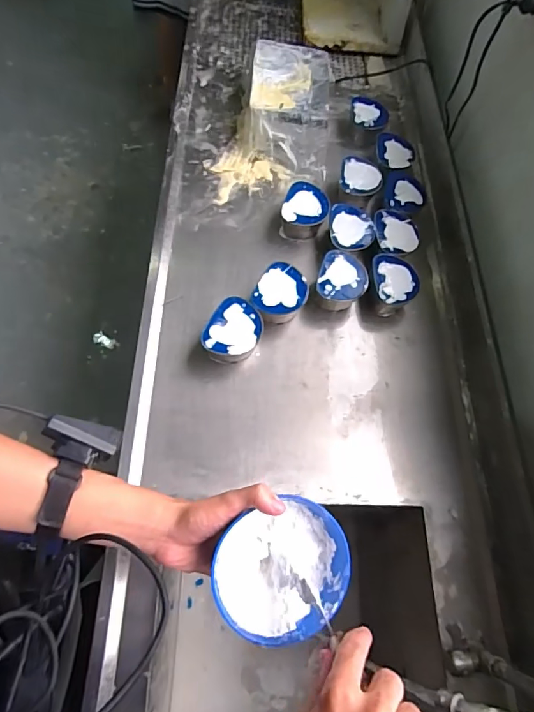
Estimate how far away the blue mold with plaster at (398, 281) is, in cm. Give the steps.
Endpoints: (386, 253), (386, 317)
Real size: about 12.2 cm
Size in pixels = 317 - 253 = 64 px
Focal length: about 450 px
Depth = focal length * real size / size in pixels = 450 * 12.2 / 64 = 85.8 cm
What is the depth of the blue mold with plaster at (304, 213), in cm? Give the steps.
Endpoints: (304, 180), (304, 239)
Real size: about 11.9 cm
Size in pixels = 239 - 180 = 59 px
Depth = focal length * real size / size in pixels = 450 * 11.9 / 59 = 90.8 cm
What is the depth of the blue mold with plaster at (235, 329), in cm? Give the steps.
Endpoints: (250, 304), (213, 359)
Real size: about 11.5 cm
Size in pixels = sqrt((250 - 213)^2 + (359 - 304)^2) = 66 px
Depth = focal length * real size / size in pixels = 450 * 11.5 / 66 = 78.4 cm
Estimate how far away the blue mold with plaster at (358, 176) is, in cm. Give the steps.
Endpoints: (340, 176), (382, 176)
Real size: about 8.7 cm
Size in pixels = 382 - 340 = 42 px
Depth = focal length * real size / size in pixels = 450 * 8.7 / 42 = 93.2 cm
